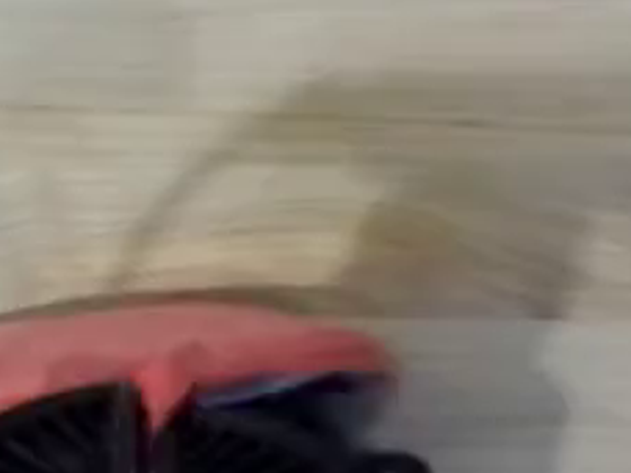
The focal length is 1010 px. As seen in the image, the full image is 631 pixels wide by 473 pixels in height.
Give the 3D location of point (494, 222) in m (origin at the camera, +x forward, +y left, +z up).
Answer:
(0.310, -0.050, 0.003)

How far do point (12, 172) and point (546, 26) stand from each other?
0.163m

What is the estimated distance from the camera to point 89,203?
12.12 inches

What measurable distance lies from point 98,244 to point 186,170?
36mm

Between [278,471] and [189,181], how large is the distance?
16.8 cm

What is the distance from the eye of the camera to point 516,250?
1.016 ft

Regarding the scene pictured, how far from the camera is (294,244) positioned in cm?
30.9

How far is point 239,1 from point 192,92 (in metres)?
0.030

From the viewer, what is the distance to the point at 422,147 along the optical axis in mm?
310

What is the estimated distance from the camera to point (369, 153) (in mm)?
310

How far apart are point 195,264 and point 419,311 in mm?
68

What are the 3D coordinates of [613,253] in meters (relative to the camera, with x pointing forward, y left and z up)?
(0.310, -0.083, -0.006)

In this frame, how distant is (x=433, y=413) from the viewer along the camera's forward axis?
12.13 inches

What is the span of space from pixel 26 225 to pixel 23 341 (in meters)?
0.066

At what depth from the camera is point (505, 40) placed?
0.311 meters

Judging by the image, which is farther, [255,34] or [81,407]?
[255,34]

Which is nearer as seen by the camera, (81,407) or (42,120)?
(81,407)

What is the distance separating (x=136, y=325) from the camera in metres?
0.258

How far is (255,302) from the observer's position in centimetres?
30.8

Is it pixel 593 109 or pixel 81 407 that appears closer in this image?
pixel 81 407

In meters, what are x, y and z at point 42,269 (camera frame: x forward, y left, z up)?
(0.307, 0.085, -0.010)
